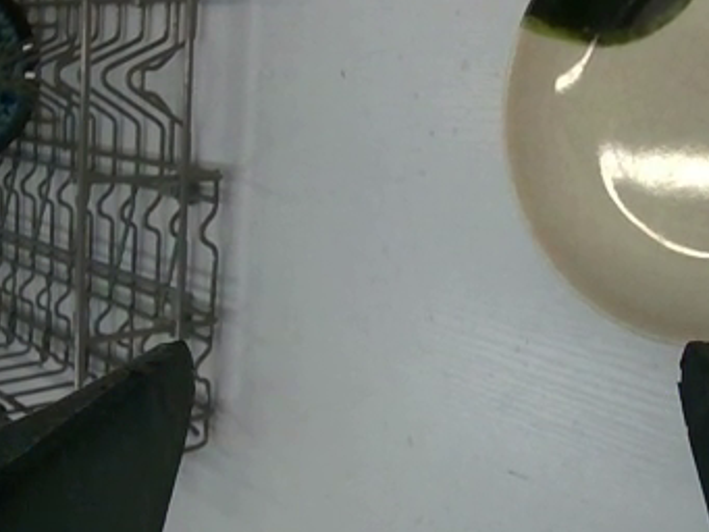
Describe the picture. Two dark gripper fingers hover over a white surface with a grey wire rack on the left and a shiny beige round dish holding something dark green on the right.
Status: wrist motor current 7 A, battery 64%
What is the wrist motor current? The wrist motor current is 7 A.
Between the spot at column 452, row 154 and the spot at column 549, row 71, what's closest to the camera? That's the spot at column 549, row 71.
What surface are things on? A plain white surface, likely a tabletop.
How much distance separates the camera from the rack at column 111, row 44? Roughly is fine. It's about 55cm away.
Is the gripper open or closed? The gripper is open, with its two dark fingers far apart.
